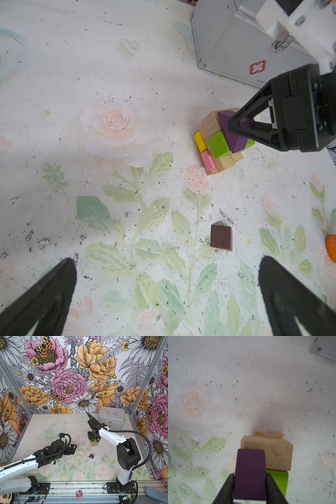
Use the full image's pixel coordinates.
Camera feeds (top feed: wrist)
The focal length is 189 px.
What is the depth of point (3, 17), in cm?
26.8
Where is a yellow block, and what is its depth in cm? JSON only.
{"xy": [200, 140], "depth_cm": 30.8}
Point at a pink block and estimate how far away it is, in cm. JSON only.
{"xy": [208, 161], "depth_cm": 29.8}
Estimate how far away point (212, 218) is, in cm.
29.6
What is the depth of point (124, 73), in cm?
32.1
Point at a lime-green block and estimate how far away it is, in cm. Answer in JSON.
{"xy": [218, 143], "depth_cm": 26.9}
